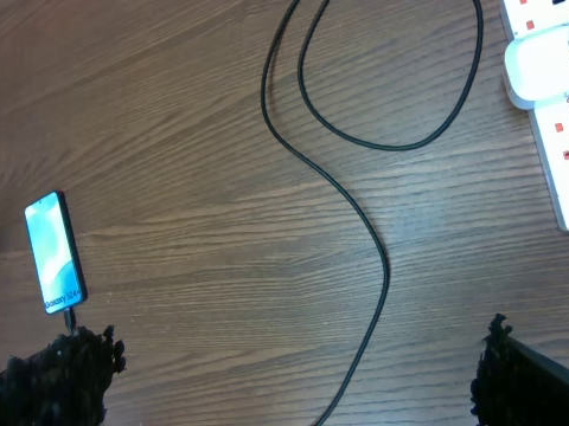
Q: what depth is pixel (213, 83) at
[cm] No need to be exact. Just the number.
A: 45
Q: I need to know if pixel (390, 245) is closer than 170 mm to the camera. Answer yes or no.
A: no
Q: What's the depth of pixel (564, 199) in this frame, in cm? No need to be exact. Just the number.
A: 29
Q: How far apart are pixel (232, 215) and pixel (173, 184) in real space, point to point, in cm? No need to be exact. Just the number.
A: 9
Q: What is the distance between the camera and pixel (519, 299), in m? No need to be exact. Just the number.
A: 0.32
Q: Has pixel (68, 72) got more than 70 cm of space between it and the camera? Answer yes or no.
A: no
